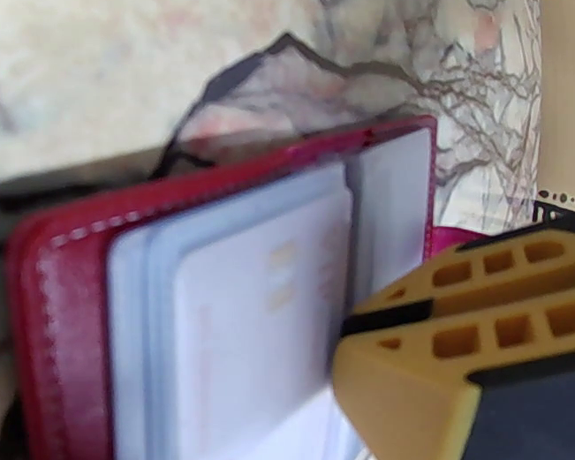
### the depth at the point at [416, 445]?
106 mm

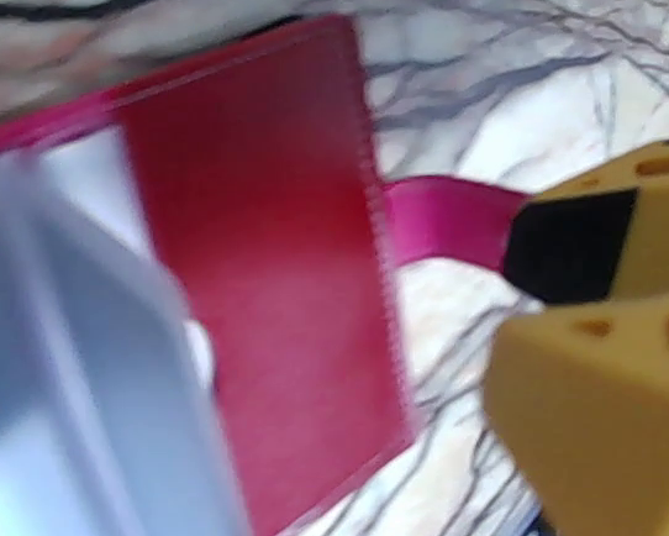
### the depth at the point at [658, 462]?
82 mm

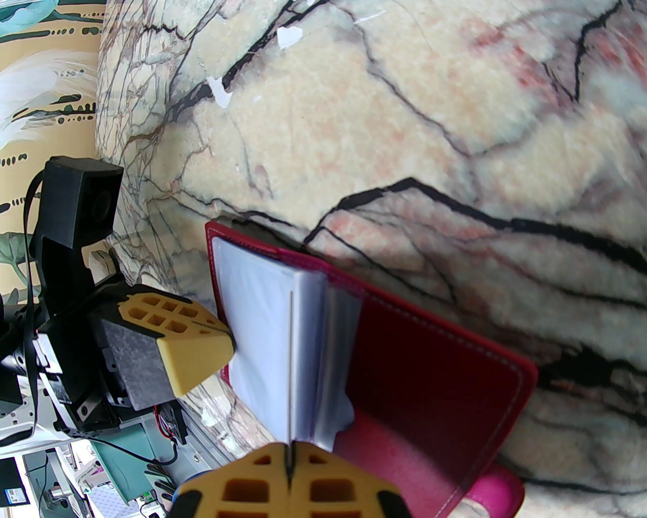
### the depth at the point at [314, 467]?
70 mm

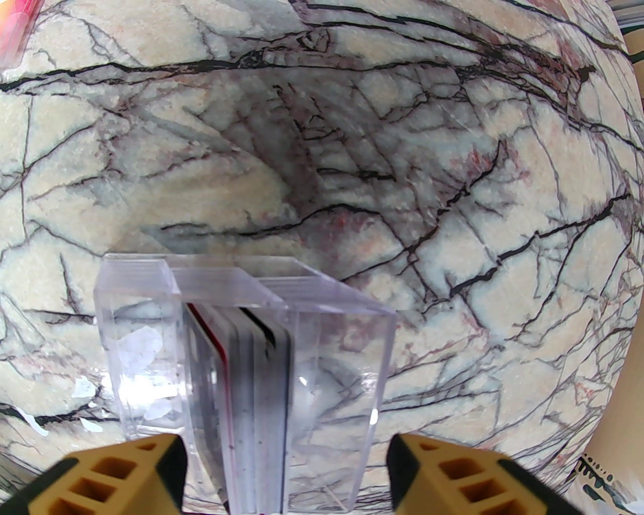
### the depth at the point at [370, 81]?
143 mm

